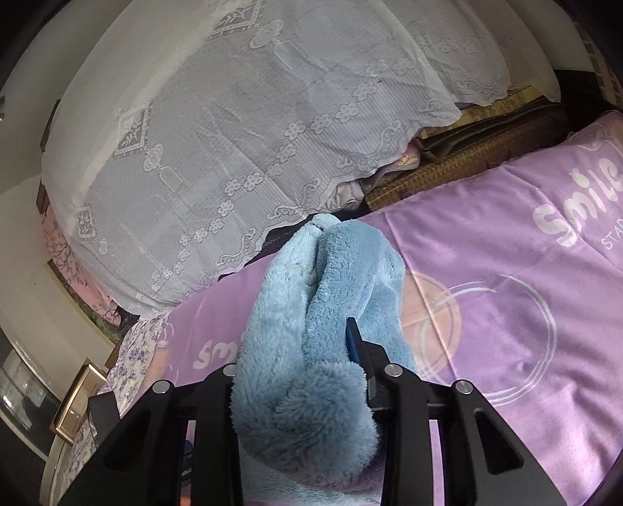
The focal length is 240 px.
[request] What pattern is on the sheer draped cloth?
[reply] Embroidered flowers, scrolls and diamonds
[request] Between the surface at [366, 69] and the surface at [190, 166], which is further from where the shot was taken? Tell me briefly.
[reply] Looks like the surface at [190, 166].
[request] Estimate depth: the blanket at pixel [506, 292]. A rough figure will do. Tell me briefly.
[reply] Close to 7 inches.
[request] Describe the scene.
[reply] A black gripper holds a bunched, fluffy blue cloth above a purple fabric surface printed with words and circles. Behind it, a sheer white embroidered cloth is draped over a pile of things. Pale walls and a gold-coloured frame or box edge are visible at the left.
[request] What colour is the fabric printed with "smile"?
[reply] Light purple
